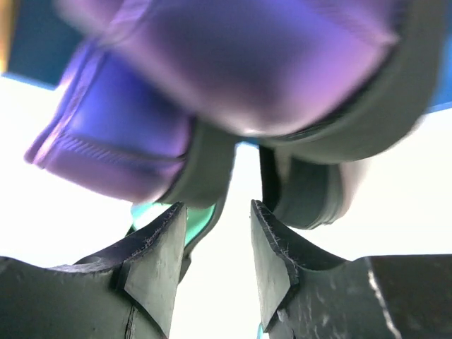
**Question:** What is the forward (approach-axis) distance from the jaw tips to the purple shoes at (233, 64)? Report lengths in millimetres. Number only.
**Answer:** 7

